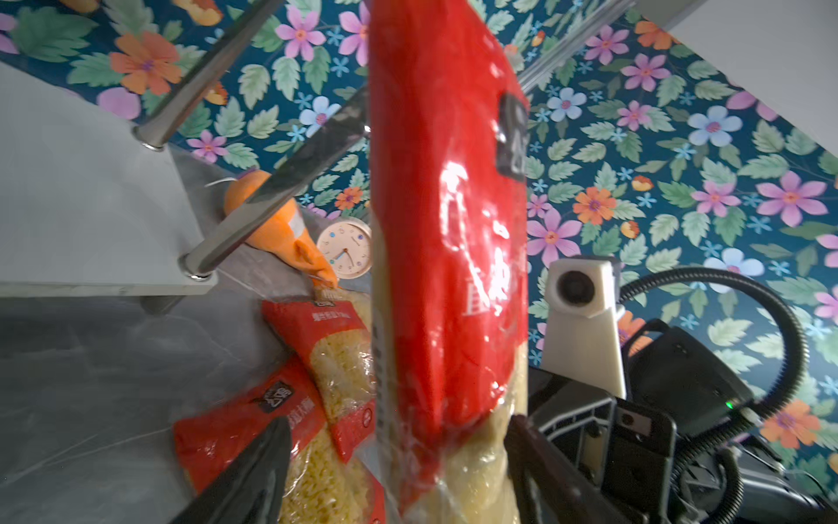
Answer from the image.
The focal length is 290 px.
(1) If the long red spaghetti pack at <449, 106> is struck on the side facing toward the yellow spaghetti pack at <321, 328>, which way does it get knocked from the camera's view, right or left?
A. left B. right
Solution: B
(2) Counting everything to the gripper's right as seen by the camera, is the yellow spaghetti pack at <321, 328> one of the things counted?
A. no B. yes
Solution: A
(3) If the rule is 'grab the yellow spaghetti pack at <321, 328> unless it is closer to the camera than the long red spaghetti pack at <449, 106>', should the yellow spaghetti pack at <321, 328> be grabbed?
A. yes B. no
Solution: A
(4) From the camera's view, the long red spaghetti pack at <449, 106> is not on which side of the orange plush toy at <280, 237>: right or left?
A. right B. left
Solution: B
(5) Of the statements the orange plush toy at <280, 237> is nearer or the long red spaghetti pack at <449, 106> is nearer, regarding closeness to the lens, which one holds?
A. the long red spaghetti pack is nearer B. the orange plush toy is nearer
Solution: A
(6) To blur out the orange plush toy at <280, 237> for privacy, which half of the image can stay sharp, right or left?
A. left B. right
Solution: B
